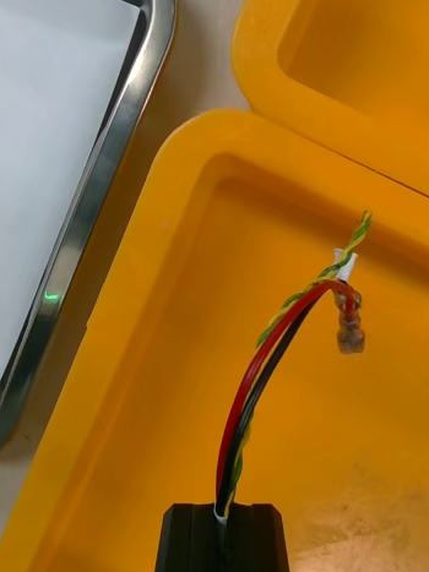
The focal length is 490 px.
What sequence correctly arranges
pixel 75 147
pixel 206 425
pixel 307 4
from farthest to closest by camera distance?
pixel 206 425
pixel 75 147
pixel 307 4

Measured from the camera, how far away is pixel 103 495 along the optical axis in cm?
26.3

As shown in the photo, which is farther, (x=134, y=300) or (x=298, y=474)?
(x=298, y=474)

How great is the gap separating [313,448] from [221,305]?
0.090 metres

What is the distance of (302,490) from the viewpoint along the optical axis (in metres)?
0.257

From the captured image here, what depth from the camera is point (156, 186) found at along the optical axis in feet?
0.550

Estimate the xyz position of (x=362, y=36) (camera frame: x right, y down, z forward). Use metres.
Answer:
(0.067, -0.113, 0.215)

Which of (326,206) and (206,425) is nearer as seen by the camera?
(326,206)

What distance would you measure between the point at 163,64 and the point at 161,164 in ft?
0.181

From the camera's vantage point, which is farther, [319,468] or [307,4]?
[319,468]

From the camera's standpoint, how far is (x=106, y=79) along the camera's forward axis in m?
0.222

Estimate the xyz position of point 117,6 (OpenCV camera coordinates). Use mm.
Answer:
(-43, -125, 214)

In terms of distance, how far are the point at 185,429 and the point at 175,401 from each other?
0.016m

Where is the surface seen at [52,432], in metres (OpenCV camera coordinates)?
(-0.062, 0.056, 0.186)

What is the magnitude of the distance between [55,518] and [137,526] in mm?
78

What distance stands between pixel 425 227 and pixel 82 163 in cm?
15.5

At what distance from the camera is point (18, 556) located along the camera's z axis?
0.197m

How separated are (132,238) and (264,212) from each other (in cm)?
8.2

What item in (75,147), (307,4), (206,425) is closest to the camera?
(307,4)

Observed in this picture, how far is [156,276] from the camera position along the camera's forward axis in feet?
0.568

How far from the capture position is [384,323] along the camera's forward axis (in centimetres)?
23.8

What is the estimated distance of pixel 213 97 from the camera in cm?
22.6

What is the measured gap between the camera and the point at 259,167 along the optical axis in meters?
0.165
